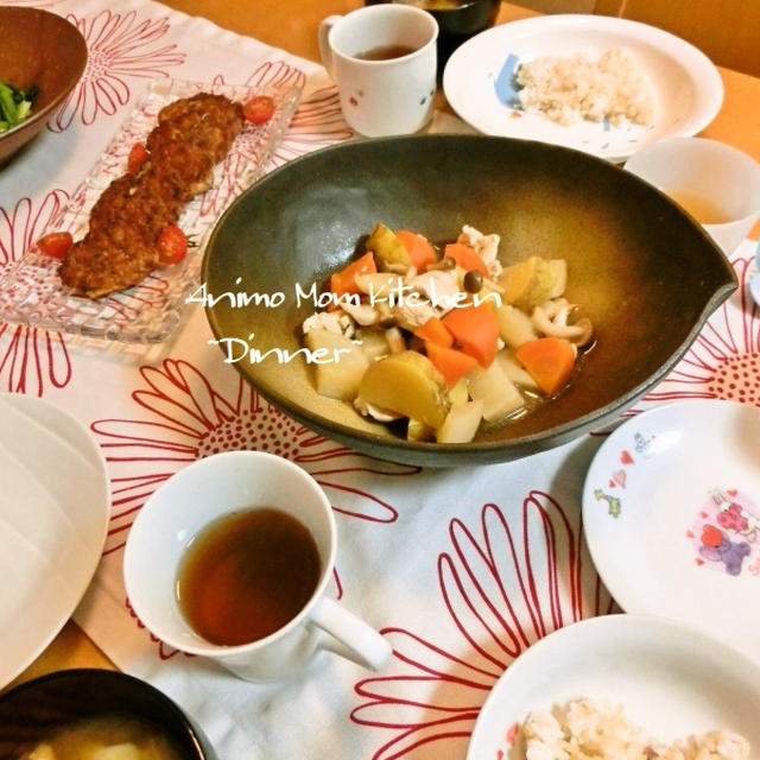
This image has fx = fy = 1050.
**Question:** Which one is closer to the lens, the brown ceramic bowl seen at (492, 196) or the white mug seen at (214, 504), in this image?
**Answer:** Going with the white mug.

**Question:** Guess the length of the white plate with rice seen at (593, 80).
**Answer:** 17.6 cm end to end.

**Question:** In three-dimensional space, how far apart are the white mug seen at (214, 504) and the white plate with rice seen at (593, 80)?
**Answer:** About 38.4 cm.

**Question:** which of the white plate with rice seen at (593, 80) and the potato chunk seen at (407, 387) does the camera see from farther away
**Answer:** That's the white plate with rice.

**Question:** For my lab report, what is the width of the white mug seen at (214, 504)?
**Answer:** My estimate is 8.9 cm.

